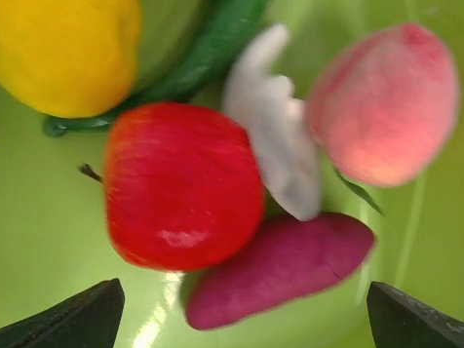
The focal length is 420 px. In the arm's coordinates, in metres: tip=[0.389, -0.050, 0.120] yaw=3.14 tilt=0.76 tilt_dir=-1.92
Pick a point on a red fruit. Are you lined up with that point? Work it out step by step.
Red fruit: at (182, 183)
Where the gripper would land if it went straight down: (214, 262)
Offset right in the image ≈ -0.016 m
Offset up in the image ≈ 0.036 m
Image right, in the arm's axes = (cos(yaw), sin(yaw)) = (cos(3.14), sin(3.14)) = (-1.000, 0.002)
Image up, in the arm's axes = (-sin(yaw), cos(yaw)) = (-0.002, -1.000)
Move = offset right · image right + offset up · image up = -0.016 · (-1.000, 0.002) + 0.036 · (-0.002, -1.000) = (0.016, -0.036) m
Target = tip + move = (0.389, -0.050) + (0.016, -0.036) = (0.405, -0.086) m
Distance to move = √(0.016² + (-0.036)²) = 0.039 m
Lined up (within 0.02 m)? 0.039 ≥ 0.02, so no
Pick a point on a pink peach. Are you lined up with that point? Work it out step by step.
Pink peach: at (386, 101)
Where the gripper would land if it went straight down: (214, 262)
Offset right in the image ≈ 0.071 m
Offset up in the image ≈ 0.070 m
Image right, in the arm's axes = (cos(yaw), sin(yaw)) = (cos(3.14), sin(3.14)) = (-1.000, 0.002)
Image up, in the arm's axes = (-sin(yaw), cos(yaw)) = (-0.002, -1.000)
Move = offset right · image right + offset up · image up = 0.071 · (-1.000, 0.002) + 0.070 · (-0.002, -1.000) = (-0.071, -0.070) m
Target = tip + move = (0.389, -0.050) + (-0.071, -0.070) = (0.318, -0.120) m
Distance to move = √((-0.071)² + (-0.070)²) = 0.100 m
Lined up (within 0.02 m)? 0.100 ≥ 0.02, so no
